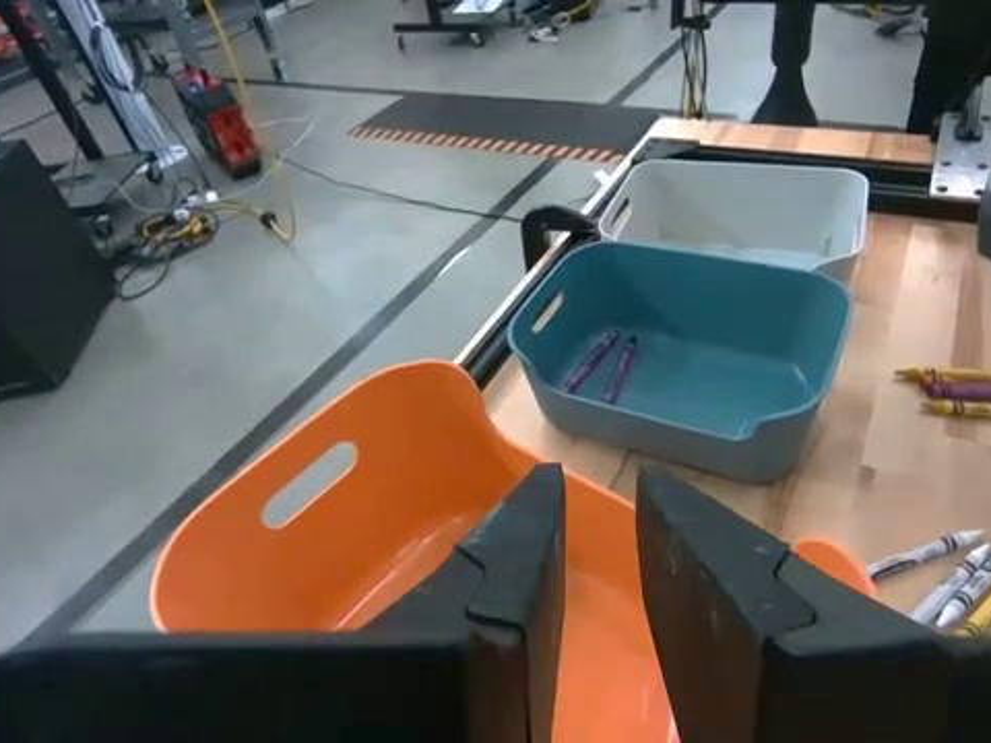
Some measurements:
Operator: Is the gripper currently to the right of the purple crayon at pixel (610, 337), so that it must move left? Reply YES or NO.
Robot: NO
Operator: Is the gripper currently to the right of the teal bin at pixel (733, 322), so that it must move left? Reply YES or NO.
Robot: NO
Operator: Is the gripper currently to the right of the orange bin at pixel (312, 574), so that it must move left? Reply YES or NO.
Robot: YES
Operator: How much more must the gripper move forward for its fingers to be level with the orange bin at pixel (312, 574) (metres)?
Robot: 0.212m
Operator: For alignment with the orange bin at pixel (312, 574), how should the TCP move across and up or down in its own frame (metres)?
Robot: 0.137m left, 0.173m down
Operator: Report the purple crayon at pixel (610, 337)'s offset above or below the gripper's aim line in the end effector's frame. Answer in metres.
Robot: 0.098m down
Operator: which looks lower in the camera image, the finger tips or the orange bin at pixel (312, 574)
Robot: the orange bin at pixel (312, 574)
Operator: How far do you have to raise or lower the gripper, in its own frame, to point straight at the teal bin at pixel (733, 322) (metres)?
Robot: 0.076m down
